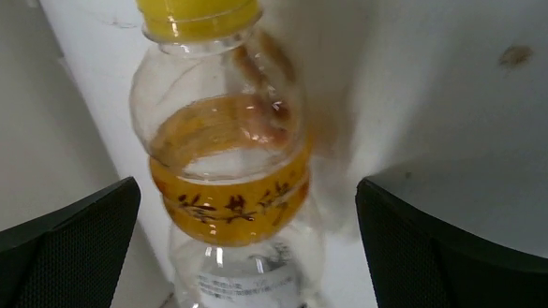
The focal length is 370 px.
### Robot, is the white printed label under 0.07 m from your finger tips? Reply YES or NO.
YES

